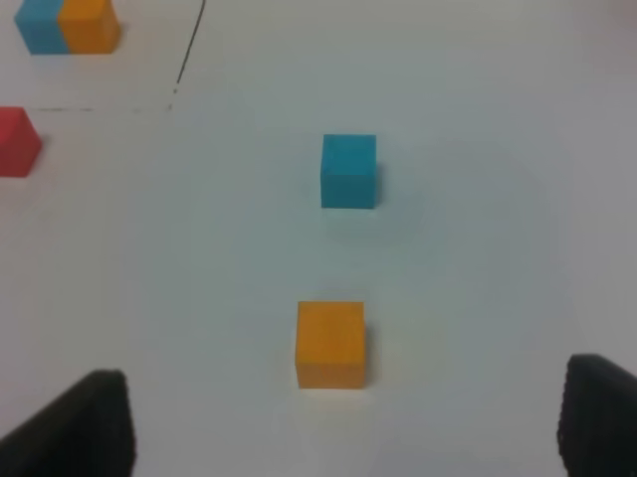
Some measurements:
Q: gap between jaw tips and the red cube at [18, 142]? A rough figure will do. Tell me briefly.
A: 374 mm from the fingertips.
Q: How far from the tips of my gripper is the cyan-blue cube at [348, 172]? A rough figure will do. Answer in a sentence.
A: I'd put it at 277 mm.
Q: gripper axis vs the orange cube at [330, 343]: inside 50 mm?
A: Nope.
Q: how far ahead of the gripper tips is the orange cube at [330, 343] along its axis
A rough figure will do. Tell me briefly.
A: 174 mm.
